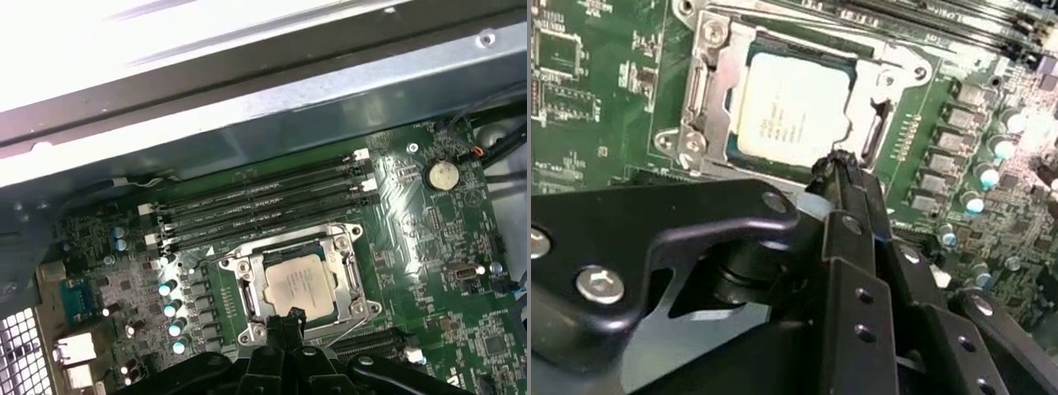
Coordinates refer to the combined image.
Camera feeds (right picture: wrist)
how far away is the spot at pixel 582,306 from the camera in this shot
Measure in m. Around 0.069 metres.
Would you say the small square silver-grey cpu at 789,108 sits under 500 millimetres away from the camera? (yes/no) Yes.
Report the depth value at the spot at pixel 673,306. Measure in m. Around 0.105 metres.
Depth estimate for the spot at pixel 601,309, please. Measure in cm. Around 7.0 centimetres.
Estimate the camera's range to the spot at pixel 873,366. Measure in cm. Around 7.7 centimetres.
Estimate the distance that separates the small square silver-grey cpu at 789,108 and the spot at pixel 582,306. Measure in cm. Around 15.2 centimetres.
